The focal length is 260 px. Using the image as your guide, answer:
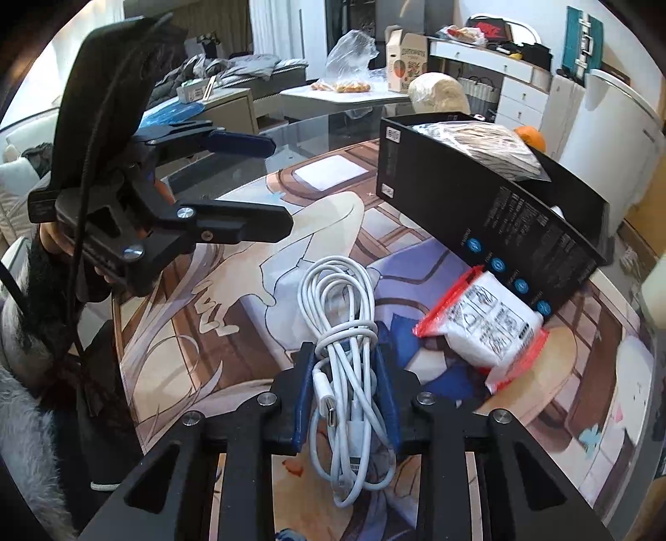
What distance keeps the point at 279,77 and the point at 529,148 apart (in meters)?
1.852

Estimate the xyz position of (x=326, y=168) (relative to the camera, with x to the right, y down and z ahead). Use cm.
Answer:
(-2.1, -12.7, 25.0)

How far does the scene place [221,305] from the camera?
152 mm

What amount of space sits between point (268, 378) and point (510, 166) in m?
0.222

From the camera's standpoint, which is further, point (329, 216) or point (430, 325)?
point (329, 216)

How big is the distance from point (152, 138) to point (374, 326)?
0.190 metres

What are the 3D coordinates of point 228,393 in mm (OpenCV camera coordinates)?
(-63, 56, 119)

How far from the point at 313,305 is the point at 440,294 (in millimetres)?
81

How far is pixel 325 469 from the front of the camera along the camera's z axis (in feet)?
0.322

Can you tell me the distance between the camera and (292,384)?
0.087 m

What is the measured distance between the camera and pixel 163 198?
8.2 cm

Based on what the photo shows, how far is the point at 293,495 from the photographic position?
0.089 metres

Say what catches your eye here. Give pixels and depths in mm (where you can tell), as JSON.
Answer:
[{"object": "printed mat", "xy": [233, 300], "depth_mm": 154}, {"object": "coiled white cable", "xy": [348, 316]}, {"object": "black box", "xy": [500, 208], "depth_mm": 124}]

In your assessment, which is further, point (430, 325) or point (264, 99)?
point (264, 99)

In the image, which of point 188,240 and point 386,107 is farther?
point 386,107

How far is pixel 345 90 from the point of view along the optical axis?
0.869 m

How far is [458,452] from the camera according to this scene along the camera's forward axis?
5.2 cm

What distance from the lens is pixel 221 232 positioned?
0.094 metres
